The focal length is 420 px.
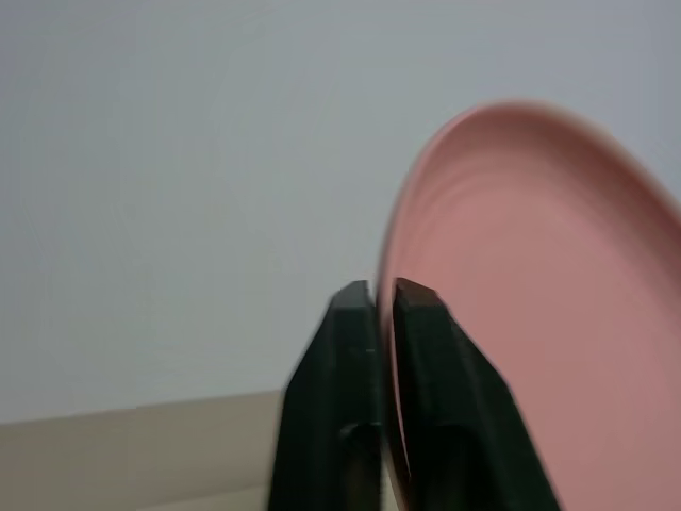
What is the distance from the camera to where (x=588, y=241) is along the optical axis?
0.179 m

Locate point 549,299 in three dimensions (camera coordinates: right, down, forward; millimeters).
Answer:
(77, 16, 154)

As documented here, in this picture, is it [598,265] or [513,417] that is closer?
[513,417]

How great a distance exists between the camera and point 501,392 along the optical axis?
64 millimetres

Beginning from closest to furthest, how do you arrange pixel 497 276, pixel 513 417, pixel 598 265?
pixel 513 417 < pixel 497 276 < pixel 598 265

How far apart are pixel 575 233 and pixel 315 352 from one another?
0.150 meters

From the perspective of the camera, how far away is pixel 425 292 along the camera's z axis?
0.275 ft

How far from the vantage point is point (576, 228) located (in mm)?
177

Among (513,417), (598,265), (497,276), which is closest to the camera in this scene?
(513,417)

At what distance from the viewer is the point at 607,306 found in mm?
173

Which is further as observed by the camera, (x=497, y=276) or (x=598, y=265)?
(x=598, y=265)

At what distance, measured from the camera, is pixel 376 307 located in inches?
3.46

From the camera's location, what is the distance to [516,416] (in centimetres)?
6.2

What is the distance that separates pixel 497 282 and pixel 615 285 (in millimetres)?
75

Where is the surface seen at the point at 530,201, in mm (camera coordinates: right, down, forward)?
(75, -21, 166)

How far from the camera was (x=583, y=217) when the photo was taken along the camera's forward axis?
0.182 metres

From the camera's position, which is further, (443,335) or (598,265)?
(598,265)

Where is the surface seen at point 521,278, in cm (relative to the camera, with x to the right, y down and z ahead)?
(6.5, 0.8, 15.0)

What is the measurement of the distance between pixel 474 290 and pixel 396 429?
0.076 m

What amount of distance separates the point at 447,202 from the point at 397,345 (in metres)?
0.073

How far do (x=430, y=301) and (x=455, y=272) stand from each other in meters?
0.060

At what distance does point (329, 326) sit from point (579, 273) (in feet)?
0.455

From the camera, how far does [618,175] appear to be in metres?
0.189
